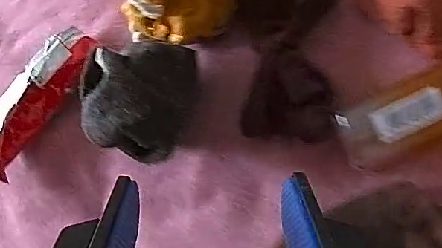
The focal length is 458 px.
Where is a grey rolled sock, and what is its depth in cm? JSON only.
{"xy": [139, 104], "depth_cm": 19.5}
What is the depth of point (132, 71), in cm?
20.2
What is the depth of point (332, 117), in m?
0.201
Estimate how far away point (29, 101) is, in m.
0.258
